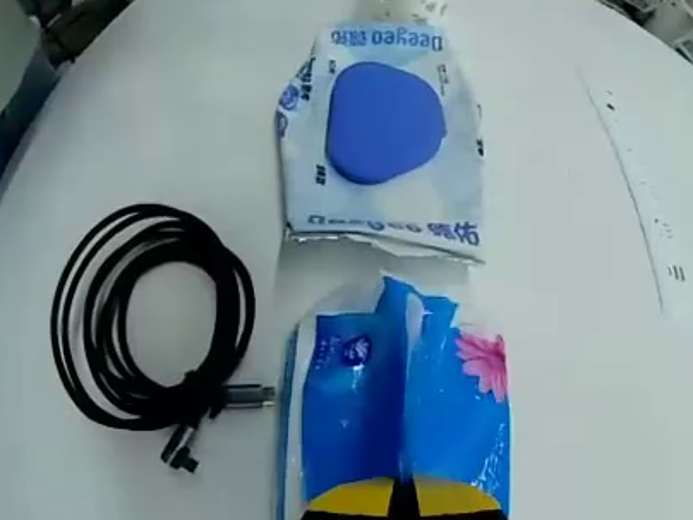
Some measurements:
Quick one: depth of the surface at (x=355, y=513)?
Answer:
About 8.0 cm.
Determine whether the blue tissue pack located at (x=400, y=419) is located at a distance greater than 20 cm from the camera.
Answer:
No.
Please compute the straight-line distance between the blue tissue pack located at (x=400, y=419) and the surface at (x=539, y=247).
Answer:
About 15.4 cm.
